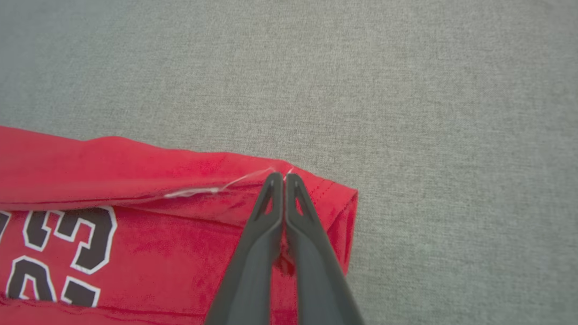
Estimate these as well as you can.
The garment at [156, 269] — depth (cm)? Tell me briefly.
Along the camera's viewing axis, the garment at [156, 269] is 15.0 centimeters out.
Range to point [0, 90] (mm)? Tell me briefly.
Point [0, 90] appears at a camera distance of 244 millimeters.
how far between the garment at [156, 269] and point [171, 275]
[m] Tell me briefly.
The segment joining the garment at [156, 269] and point [171, 275] has a length of 0.010 meters.
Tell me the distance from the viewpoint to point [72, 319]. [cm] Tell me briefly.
The camera sees point [72, 319] at a depth of 14.4 centimeters.
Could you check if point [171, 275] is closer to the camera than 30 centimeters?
yes
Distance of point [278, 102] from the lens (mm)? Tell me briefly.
Point [278, 102] sits 182 millimeters from the camera.
